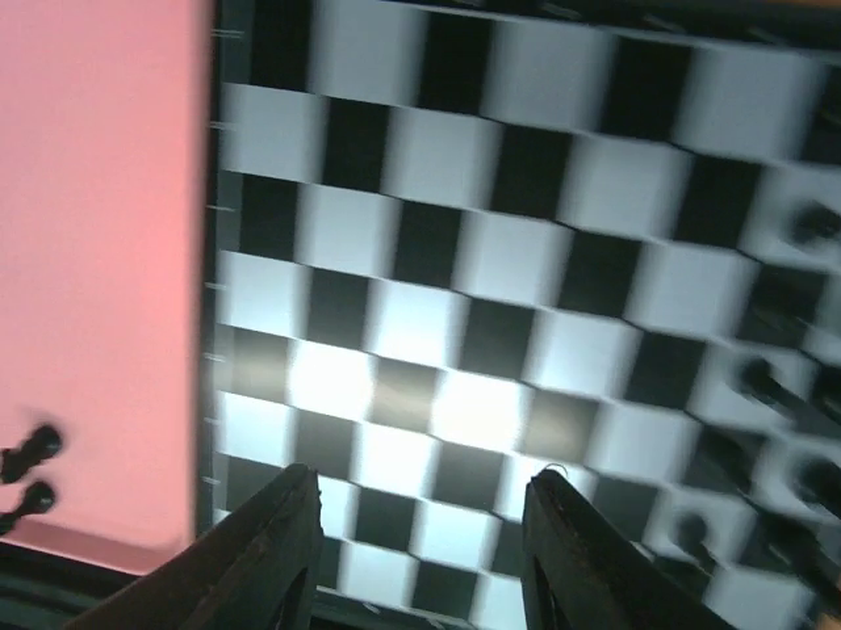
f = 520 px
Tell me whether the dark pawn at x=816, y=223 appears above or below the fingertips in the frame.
The dark pawn at x=816, y=223 appears above the fingertips in the frame.
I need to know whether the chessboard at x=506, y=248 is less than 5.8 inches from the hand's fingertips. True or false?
true
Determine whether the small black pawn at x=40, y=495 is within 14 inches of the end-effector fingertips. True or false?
true
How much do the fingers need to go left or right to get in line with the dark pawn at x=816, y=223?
The left-right offset of the dark pawn at x=816, y=223 with respect to the end effector is 5.1 inches right.
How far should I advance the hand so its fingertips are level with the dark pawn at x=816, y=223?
The gripper's remaining advance to be level with the dark pawn at x=816, y=223 is 3.9 inches.
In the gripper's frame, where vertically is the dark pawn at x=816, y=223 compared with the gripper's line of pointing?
In the tool frame, the up-or-down offset from the tool line to the dark pawn at x=816, y=223 is 1.0 inches up.
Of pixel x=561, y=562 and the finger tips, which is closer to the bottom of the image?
Pixel x=561, y=562 is nearer the bottom of the image than the finger tips.
